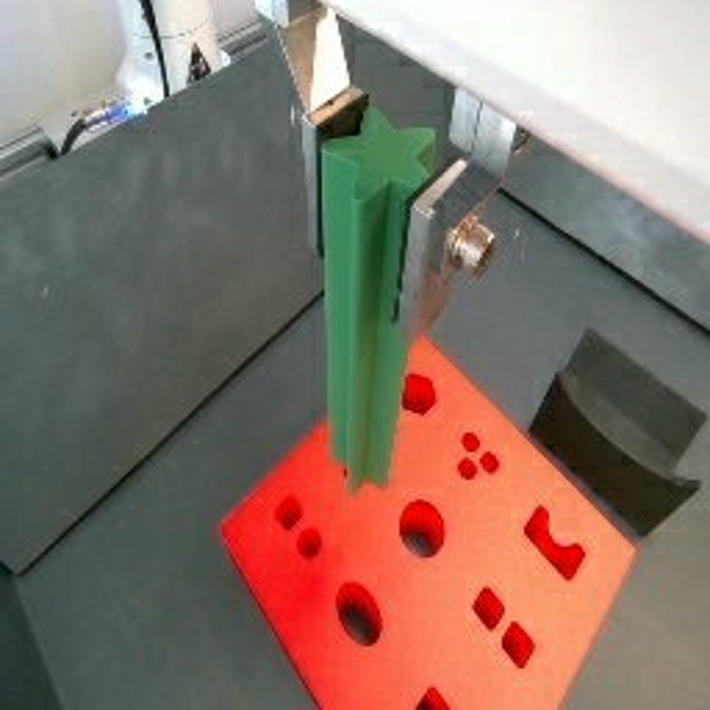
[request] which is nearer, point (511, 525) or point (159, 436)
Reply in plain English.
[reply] I'd say point (511, 525).
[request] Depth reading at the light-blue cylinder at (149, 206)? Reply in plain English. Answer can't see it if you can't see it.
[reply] can't see it
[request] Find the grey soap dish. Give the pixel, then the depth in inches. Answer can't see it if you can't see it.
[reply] can't see it
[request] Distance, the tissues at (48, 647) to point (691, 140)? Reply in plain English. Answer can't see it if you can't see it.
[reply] can't see it
